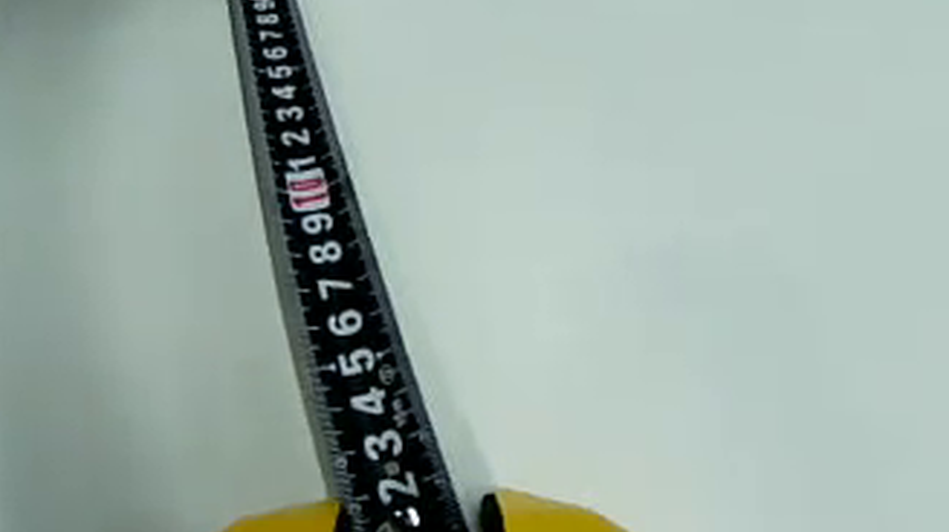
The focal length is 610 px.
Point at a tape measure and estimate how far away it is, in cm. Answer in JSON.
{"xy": [386, 464], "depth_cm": 11.9}
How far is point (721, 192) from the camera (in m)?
0.168
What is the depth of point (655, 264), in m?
0.158
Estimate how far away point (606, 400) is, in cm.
13.9
